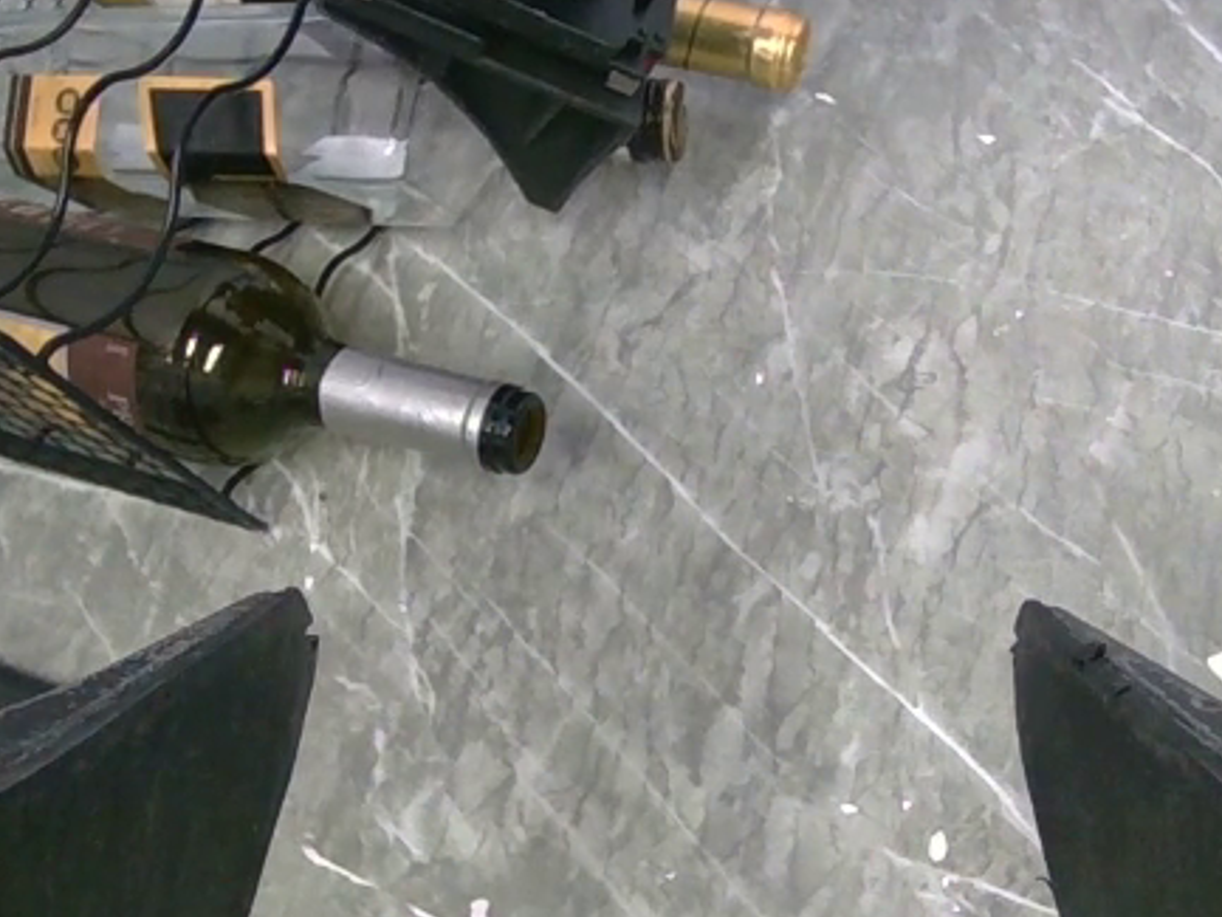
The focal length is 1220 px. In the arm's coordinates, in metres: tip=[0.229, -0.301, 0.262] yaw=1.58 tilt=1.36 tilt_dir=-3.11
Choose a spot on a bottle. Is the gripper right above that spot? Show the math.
Bottle: pixel (215, 365)
Spot straight below the gripper: (789, 908)
Offset right in the image ~ -0.177 m
Offset up in the image ~ 0.158 m
Image right, in the arm's axes = (cos(yaw), sin(yaw)) = (cos(1.58), sin(1.58)) = (-0.009, 1.000)
Image up, in the arm's axes = (-sin(yaw), cos(yaw)) = (-1.000, -0.009)
Move = offset right * image right + offset up * image up = -0.177 * (-0.009, 1.000) + 0.158 * (-1.000, -0.009) = (-0.156, -0.178) m
Goal = tip + move = (0.229, -0.301) + (-0.156, -0.178) = (0.073, -0.479) m
Distance to move = sqrt((-0.156)**2 + (-0.178)**2) = 0.237 m
Lined up (within 0.02 m)? 0.237 >= 0.02, so no
